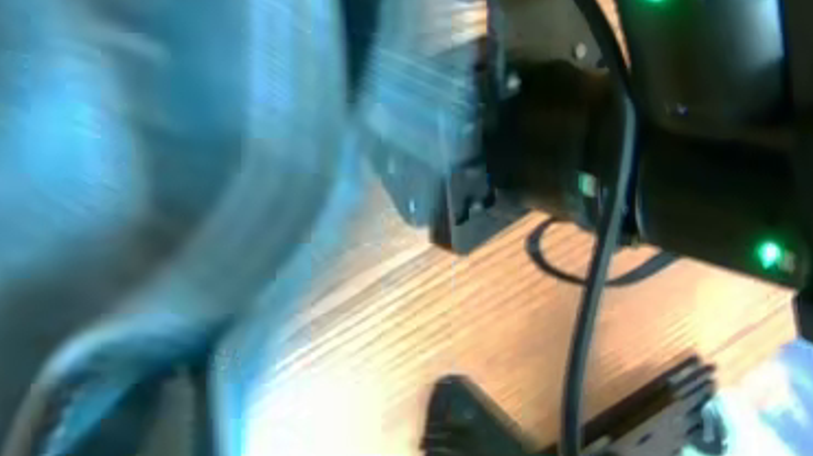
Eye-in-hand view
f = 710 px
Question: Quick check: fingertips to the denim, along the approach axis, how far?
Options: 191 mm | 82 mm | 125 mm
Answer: 191 mm

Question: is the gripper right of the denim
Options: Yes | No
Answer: Yes

